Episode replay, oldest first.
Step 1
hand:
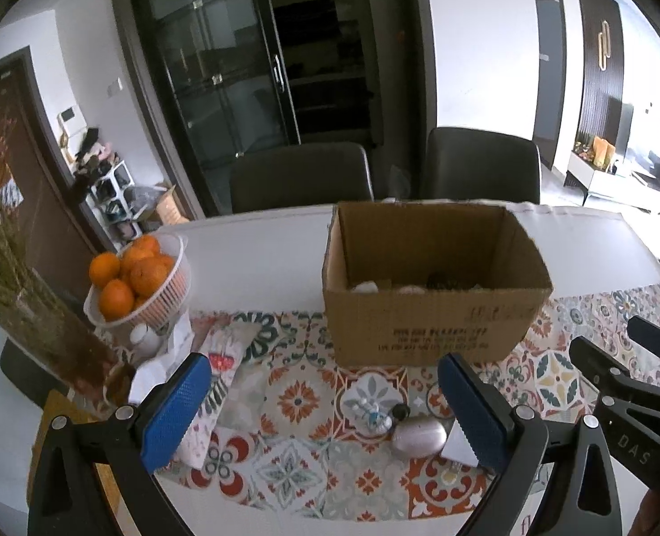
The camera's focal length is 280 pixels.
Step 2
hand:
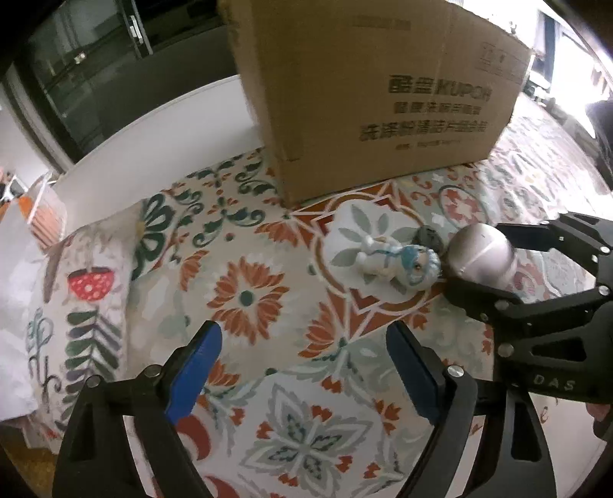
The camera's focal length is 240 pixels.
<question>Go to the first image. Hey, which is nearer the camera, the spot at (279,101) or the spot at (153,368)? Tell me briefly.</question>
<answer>Closer: the spot at (153,368)</answer>
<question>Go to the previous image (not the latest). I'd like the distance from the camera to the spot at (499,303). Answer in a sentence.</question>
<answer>It's 220 mm away.</answer>
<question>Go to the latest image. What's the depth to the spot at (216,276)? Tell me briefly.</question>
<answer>154 mm or so.</answer>
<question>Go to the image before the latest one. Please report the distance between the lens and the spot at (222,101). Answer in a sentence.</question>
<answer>It's roughly 1245 mm from the lens.</answer>
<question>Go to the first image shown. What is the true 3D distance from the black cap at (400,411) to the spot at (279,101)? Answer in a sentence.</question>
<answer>It comes to 1451 mm.</answer>
